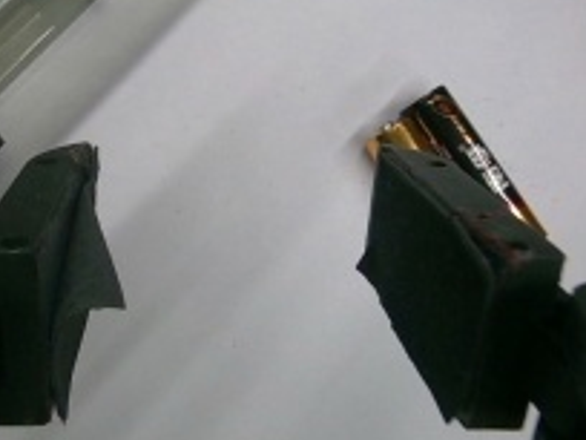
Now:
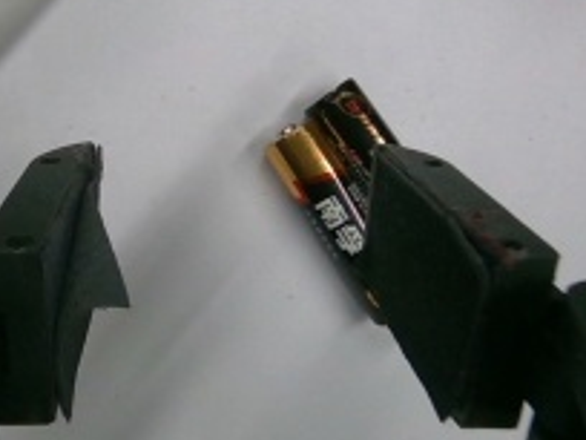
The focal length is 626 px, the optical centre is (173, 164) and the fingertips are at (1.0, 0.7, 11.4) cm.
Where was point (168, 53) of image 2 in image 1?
[282, 57]
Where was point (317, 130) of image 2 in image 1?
[413, 127]
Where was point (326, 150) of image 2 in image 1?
[420, 145]
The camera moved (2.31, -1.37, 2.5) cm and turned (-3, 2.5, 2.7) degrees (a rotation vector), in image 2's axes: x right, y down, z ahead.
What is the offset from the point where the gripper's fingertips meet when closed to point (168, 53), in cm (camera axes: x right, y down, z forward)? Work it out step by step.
Same point in image 1: (282, 57)
Lens distortion: small
Corrected for the turn = (282, 57) rotated by (3, -2.5, -2.7) degrees = (249, 19)
Shift in x = 249 - 168 = 81 px
Pixels from centre = 249 - 173 = 76 px
Depth = (focal length * move right - pixels from centre * move ahead) / shift = (626 * 2.31 - 76 * 2.5) / 81 = (1446.06 - 190) / 81 = 1256.06 / 81 = 15.5 cm
Right of the camera = (x - centre x) * depth / focal length = (168 - 173) * 15.5 / 626 = -0.1 cm
Down from the camera = (y - centre y) * depth / focal length = (53 - 164) * 15.5 / 626 = -2.7 cm
From the fingertips = (right, down, depth) - fingertips = (-0.1, -2.7, 15.5) - (1.0, 0.7, 11.4) = (-1.1, -3.4, 4.1) cm
Would the fingertips close on that exact spot? no
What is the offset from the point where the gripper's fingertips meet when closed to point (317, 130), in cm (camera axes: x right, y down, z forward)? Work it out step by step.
Same point in image 1: (413, 127)
Lens distortion: small
Corrected for the turn = (413, 127) rotated by (3, -2.5, -2.7) degrees = (381, 84)
Shift in x = 381 - 317 = 64 px
Pixels from centre = 381 - 173 = 208 px
Depth = (focal length * move right - pixels from centre * move ahead) / shift = (626 * 2.31 - 208 * 2.5) / 64 = (1446.06 - 520) / 64 = 926.06 / 64 = 14.5 cm
Right of the camera = (x - centre x) * depth / focal length = (317 - 173) * 14.5 / 626 = 3.3 cm
Down from the camera = (y - centre y) * depth / focal length = (130 - 164) * 14.5 / 626 = -0.8 cm
From the fingertips = (right, down, depth) - fingertips = (3.3, -0.8, 14.5) - (1.0, 0.7, 11.4) = (2.3, -1.5, 3.1) cm
Would the fingertips close on that exact spot? no
